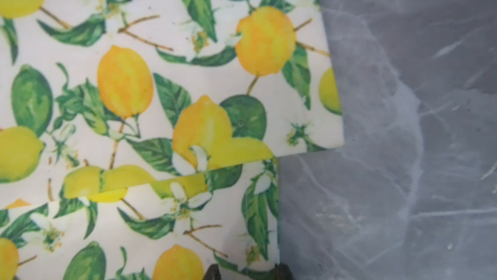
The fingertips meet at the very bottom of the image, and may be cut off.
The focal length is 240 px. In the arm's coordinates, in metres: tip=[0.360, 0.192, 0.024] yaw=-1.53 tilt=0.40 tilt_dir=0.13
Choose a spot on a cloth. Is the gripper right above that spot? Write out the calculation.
Cloth: pixel (120, 116)
Where the gripper would land: (250, 267)
Offset right in the image ≈ -0.053 m
Offset up in the image ≈ 0.059 m
Image right, in the arm's axes = (cos(yaw), sin(yaw)) = (cos(-1.53), sin(-1.53)) = (0.041, -0.999)
Image up, in the arm's axes = (-sin(yaw), cos(yaw)) = (0.999, 0.041)
Move = offset right × image right + offset up × image up = -0.053 × (0.041, -0.999) + 0.059 × (0.999, 0.041) = (0.057, 0.055) m
New position = tip + move = (0.360, 0.192) + (0.057, 0.055) = (0.417, 0.247) m
Length of the move = √(0.057² + 0.055²) = 0.079 m
Lined up (within 0.02 m)? 0.079 ≥ 0.02, so no
